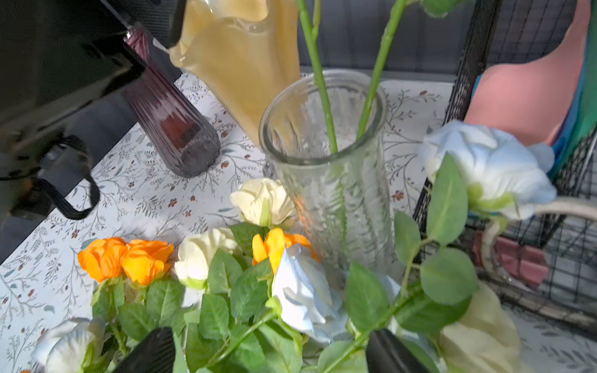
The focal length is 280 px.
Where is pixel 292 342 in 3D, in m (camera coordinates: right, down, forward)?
(-0.006, 0.126, 0.243)

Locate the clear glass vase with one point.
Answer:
(334, 181)

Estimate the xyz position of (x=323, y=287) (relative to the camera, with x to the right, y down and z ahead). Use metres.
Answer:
(0.019, 0.076, 0.229)

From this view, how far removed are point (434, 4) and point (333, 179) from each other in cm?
9.0

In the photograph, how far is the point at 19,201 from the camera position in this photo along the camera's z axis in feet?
0.480

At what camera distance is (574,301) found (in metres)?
0.251

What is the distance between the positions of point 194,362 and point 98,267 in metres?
0.212

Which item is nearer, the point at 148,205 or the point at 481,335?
the point at 481,335

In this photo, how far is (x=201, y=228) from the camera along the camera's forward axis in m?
0.401

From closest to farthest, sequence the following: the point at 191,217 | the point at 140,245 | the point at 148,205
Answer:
the point at 140,245 → the point at 191,217 → the point at 148,205

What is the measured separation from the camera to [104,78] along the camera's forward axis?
4.18 inches

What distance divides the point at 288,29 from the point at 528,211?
0.226m

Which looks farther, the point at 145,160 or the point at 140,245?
the point at 145,160

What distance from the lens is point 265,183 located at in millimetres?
350

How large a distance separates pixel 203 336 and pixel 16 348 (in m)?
0.339

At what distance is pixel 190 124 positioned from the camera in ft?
1.366

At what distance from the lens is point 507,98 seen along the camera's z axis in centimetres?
35.7

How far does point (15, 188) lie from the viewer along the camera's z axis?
132mm
